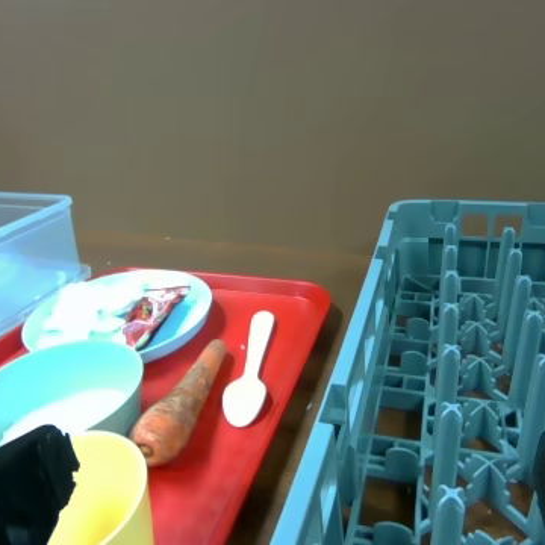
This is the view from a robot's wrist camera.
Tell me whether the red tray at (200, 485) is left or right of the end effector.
left
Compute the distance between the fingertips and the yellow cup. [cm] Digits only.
21.2
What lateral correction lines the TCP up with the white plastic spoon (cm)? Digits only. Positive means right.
-4.7
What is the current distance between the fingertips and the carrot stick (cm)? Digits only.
25.3
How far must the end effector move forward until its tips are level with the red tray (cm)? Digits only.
15.9
